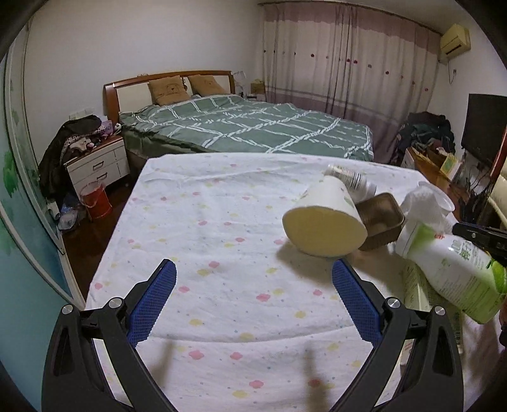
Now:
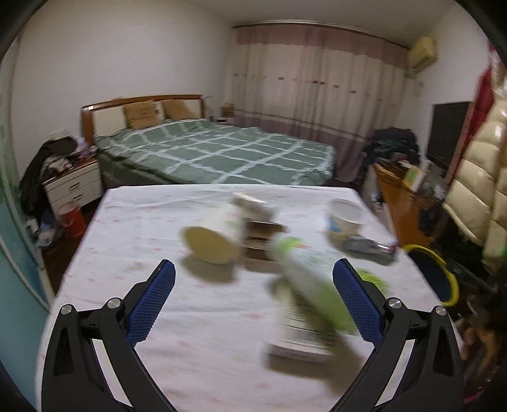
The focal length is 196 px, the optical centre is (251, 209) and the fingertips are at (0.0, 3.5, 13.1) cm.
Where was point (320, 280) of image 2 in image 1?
[479, 274]
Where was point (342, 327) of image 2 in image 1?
[479, 320]
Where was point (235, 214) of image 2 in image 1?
[348, 190]
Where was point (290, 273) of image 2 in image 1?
[418, 267]
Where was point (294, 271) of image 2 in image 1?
[433, 265]
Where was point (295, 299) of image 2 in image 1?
[427, 295]
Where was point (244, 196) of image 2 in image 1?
[337, 169]
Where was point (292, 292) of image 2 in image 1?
[423, 288]
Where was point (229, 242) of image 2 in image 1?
[359, 226]
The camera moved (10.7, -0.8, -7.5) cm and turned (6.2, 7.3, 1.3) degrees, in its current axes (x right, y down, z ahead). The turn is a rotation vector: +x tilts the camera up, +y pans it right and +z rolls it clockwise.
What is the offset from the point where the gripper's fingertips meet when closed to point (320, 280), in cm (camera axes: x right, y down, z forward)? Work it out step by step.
In image 1: (479, 274)
Lens distortion: too large to triangulate
Estimated depth ≈ 16.8 cm
Right of the camera ≈ 6.6 cm
Down from the camera ≈ 6.7 cm
Offset = (right, down, depth) - fingertips = (6.6, 6.7, 16.8) - (0.0, 3.5, 13.1) = (6.6, 3.2, 3.7) cm
Between the fingers? no
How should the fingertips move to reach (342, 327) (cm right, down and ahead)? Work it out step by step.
In image 1: (479, 320)
Lens distortion: too large to triangulate
Estimated depth ≈ 14.9 cm
Right of the camera ≈ 8.8 cm
Down from the camera ≈ 11.5 cm
Offset = (right, down, depth) - fingertips = (8.8, 11.5, 14.9) - (0.0, 3.5, 13.1) = (8.8, 8.0, 1.8) cm
Between the fingers? no
